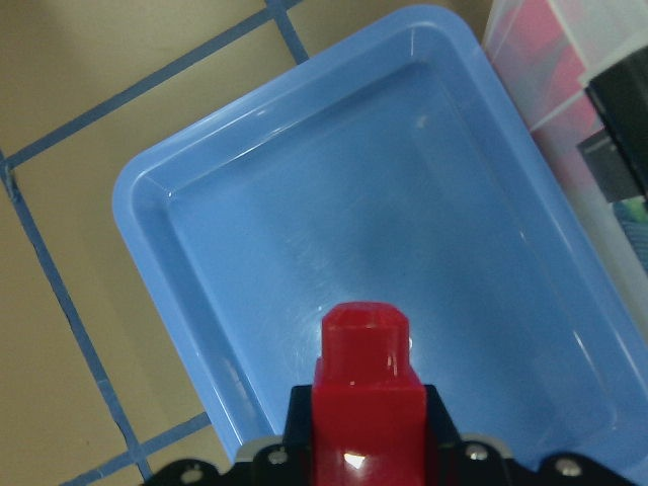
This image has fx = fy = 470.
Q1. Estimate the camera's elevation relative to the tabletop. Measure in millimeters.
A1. around 328mm

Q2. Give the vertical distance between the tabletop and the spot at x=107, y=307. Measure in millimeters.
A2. around 0mm

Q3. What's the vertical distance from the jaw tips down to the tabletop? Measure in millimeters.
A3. around 165mm

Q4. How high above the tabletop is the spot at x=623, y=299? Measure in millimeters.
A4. around 31mm

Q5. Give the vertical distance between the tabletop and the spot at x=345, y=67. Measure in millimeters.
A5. around 25mm

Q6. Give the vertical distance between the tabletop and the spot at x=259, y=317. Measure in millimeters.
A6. around 0mm

